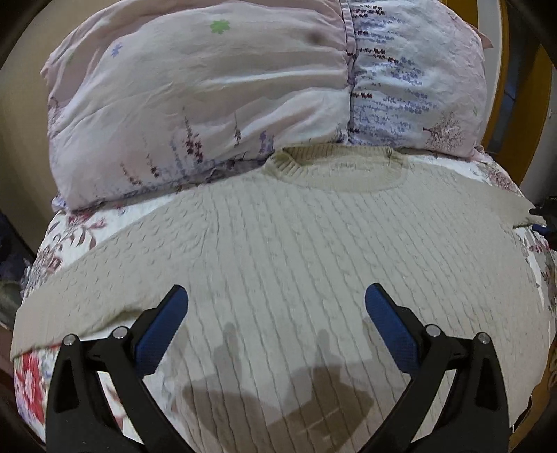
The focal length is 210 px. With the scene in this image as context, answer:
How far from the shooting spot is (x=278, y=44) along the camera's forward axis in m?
0.189

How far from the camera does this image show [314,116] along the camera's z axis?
25.8 cm

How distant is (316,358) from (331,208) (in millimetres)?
162

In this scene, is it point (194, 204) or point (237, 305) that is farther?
point (194, 204)

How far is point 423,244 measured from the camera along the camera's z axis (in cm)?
20.0

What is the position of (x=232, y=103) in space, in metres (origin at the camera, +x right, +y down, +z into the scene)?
(-0.052, -0.147, 0.219)

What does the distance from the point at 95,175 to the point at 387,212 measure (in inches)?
15.62

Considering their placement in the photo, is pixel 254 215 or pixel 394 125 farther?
pixel 394 125

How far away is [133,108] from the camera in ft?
0.600

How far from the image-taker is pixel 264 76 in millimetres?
210

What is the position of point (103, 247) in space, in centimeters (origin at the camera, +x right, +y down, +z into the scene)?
(-23.0, 2.6, 21.5)

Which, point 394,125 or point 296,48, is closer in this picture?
point 296,48

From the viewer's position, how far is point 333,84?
257 mm

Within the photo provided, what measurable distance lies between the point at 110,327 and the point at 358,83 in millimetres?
472

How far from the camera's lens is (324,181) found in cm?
27.2

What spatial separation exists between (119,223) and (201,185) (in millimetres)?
136

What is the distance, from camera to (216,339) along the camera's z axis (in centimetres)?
14.6
